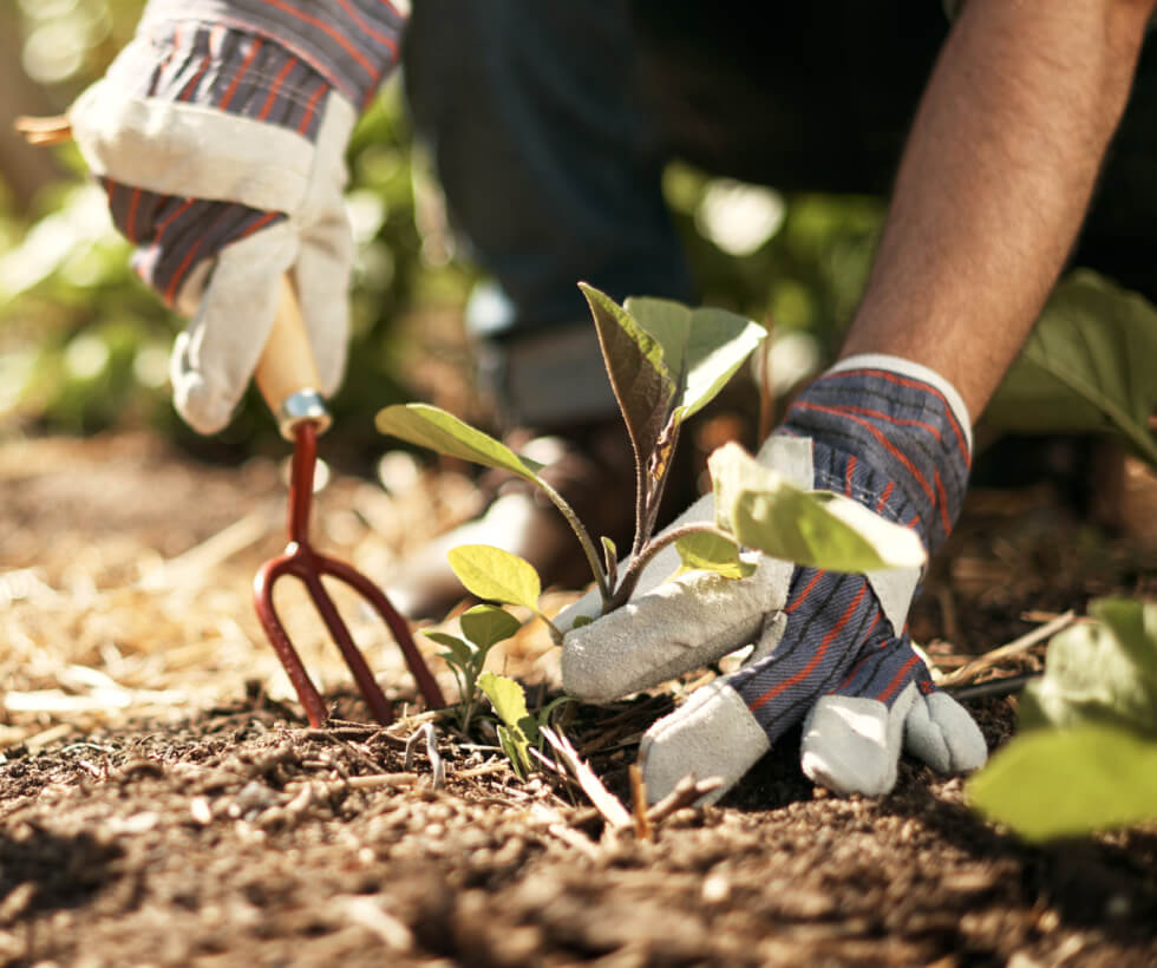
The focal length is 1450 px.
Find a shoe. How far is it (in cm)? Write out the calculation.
Pixel: (534, 517)
Opposite edges: (394, 605), (631, 456)
Apparent span = sqrt((631 - 394)^2 + (605 - 456)^2) = 280 px
Actual span ≈ 17.9 cm
Depth = focal length * actual span / apparent span = 1450 * 17.9 / 280 = 92.7 cm
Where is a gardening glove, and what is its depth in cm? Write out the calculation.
Pixel: (804, 607)
Opposite edges: (659, 798), (949, 387)
Apparent span = sqrt((949 - 659)^2 + (798 - 387)^2) = 503 px
Actual span ≈ 19.1 cm
Depth = focal length * actual span / apparent span = 1450 * 19.1 / 503 = 55.1 cm
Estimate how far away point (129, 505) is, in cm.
116.3
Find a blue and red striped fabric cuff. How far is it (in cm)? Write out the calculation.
Pixel: (888, 440)
Opposite edges: (822, 377), (959, 509)
Apparent span = sqrt((959 - 822)^2 + (509 - 377)^2) = 190 px
Actual span ≈ 7.8 cm
Depth = focal length * actual span / apparent span = 1450 * 7.8 / 190 = 59.5 cm
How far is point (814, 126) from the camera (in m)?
1.086
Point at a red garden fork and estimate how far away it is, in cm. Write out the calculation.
Pixel: (299, 555)
Opposite edges: (67, 121), (389, 720)
Apparent span = sqrt((389 - 67)^2 + (720 - 121)^2) = 680 px
Actual span ≈ 30.7 cm
Depth = focal length * actual span / apparent span = 1450 * 30.7 / 680 = 65.5 cm
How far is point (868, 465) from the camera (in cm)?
58.6
